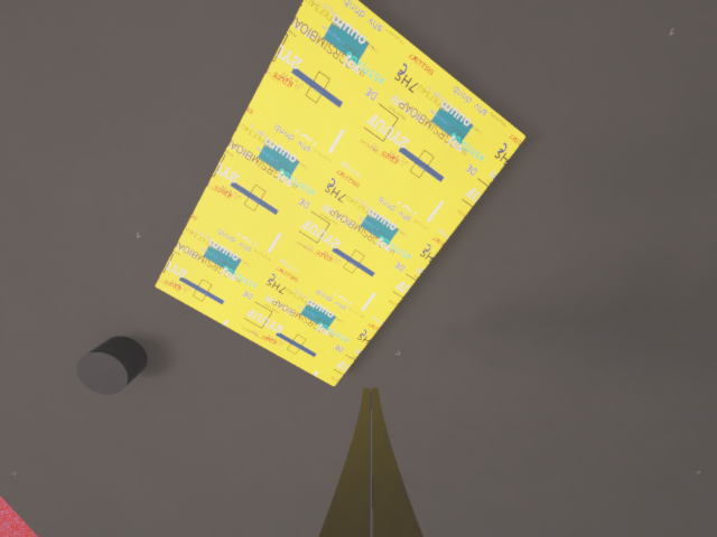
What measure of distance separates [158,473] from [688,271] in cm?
40.4

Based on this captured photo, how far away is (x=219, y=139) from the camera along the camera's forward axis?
180 mm

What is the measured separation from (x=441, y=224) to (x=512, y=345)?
10.5 centimetres

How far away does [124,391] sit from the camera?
22.8 cm

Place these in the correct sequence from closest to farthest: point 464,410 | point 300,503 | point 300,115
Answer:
1. point 300,115
2. point 464,410
3. point 300,503

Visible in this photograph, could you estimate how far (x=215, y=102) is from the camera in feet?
0.572

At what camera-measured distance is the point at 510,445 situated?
0.244m

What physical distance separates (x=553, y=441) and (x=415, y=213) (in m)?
0.211

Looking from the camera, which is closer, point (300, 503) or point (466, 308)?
point (466, 308)

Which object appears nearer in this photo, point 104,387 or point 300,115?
point 300,115

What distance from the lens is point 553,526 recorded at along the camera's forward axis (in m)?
0.270

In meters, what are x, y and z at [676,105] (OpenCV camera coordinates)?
(0.175, -0.090, 0.176)

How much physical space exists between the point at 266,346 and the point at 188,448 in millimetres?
121

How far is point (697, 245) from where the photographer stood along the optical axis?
0.653 feet

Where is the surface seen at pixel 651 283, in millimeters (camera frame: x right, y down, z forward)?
(189, 10, 206)

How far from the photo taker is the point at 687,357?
0.729 feet

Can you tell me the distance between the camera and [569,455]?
247 mm
